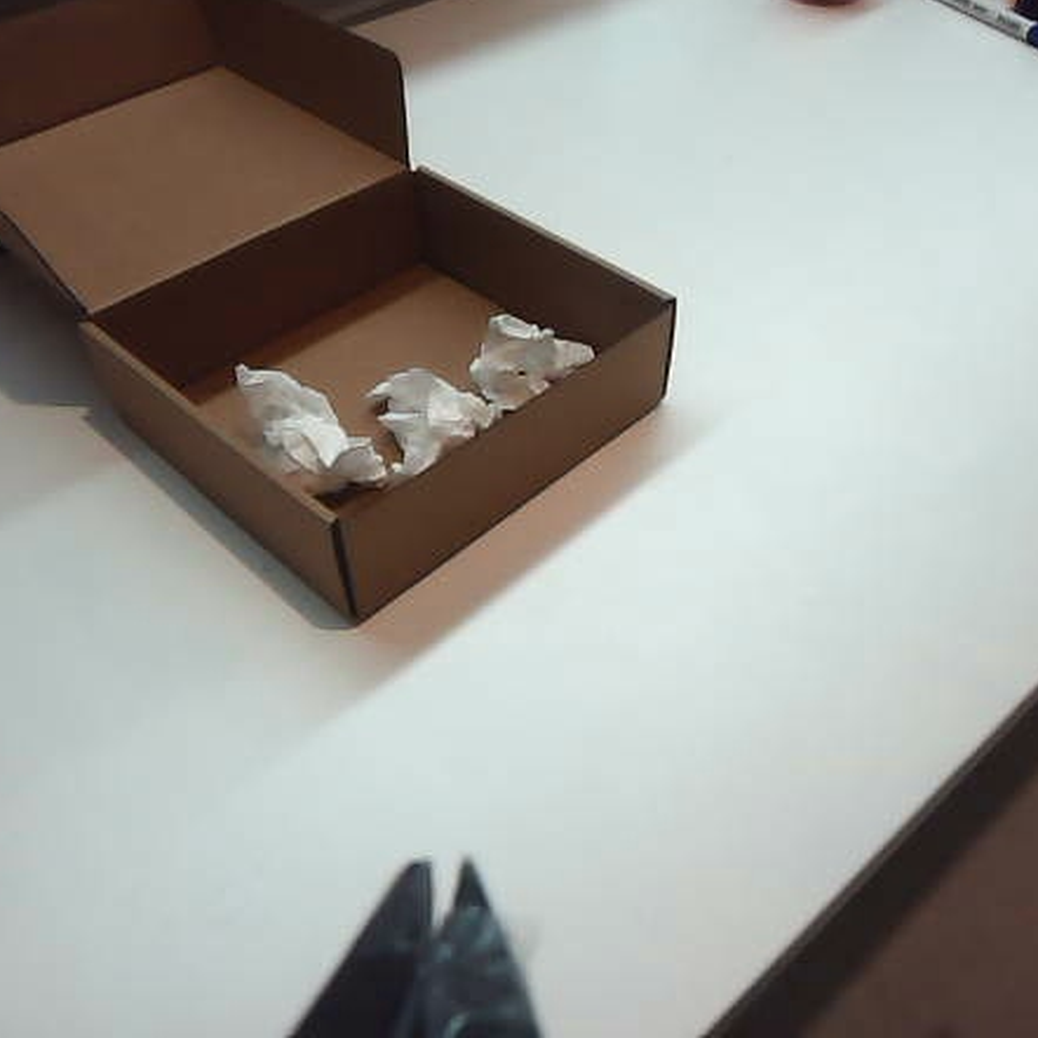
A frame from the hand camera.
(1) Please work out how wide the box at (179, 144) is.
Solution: 0.228m.
